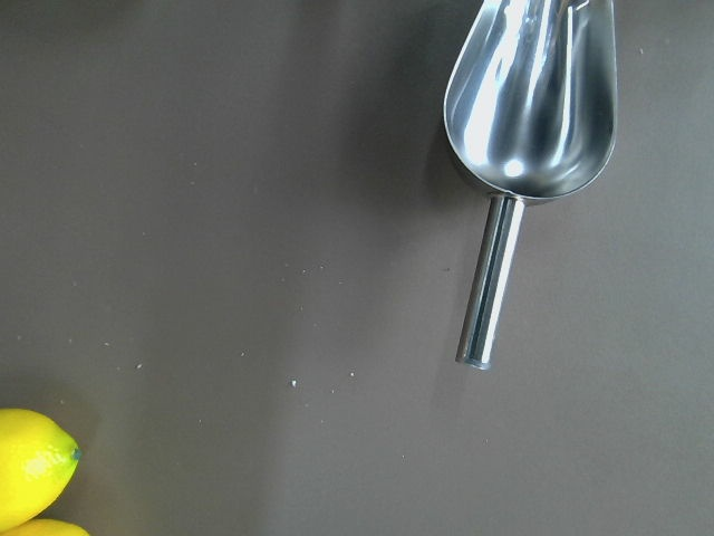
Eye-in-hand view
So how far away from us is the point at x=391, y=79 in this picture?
I'd estimate 32.5 cm.

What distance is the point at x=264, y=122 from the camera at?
That's 32.4 cm.

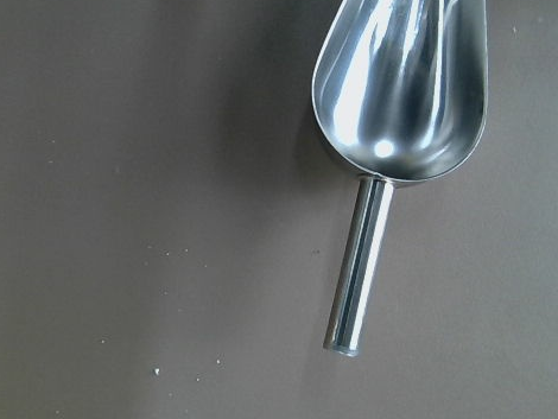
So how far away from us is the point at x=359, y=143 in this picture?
I'd estimate 31.8 cm.

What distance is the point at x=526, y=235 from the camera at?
That's 35.3 cm.

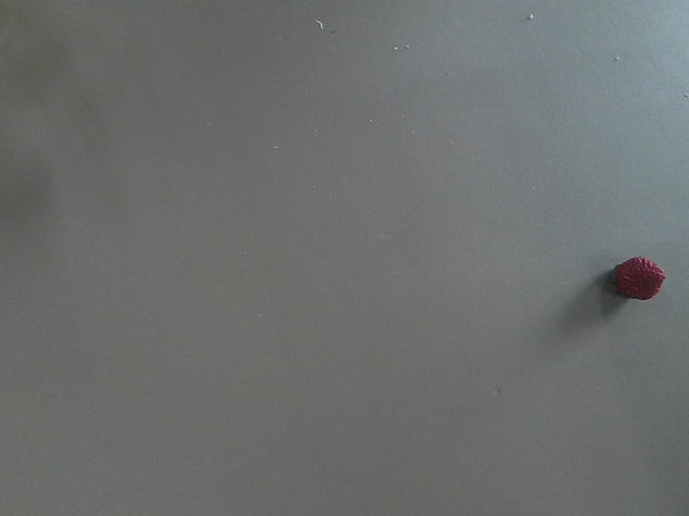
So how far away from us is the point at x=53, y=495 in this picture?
I'd estimate 30.1 cm.

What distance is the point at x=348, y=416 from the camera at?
That's 33.6 cm.

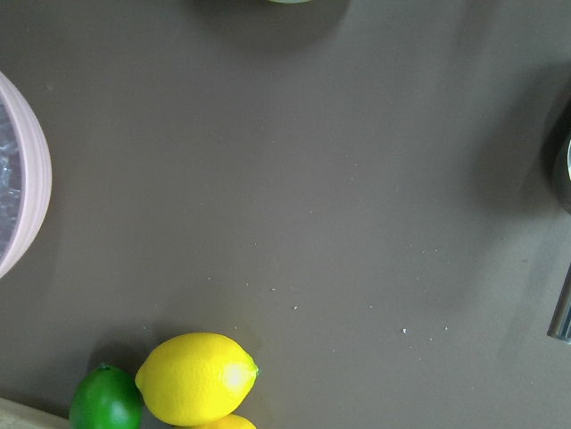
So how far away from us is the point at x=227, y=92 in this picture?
I'd estimate 33.7 cm.

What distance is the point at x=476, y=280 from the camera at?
That's 36.2 cm.

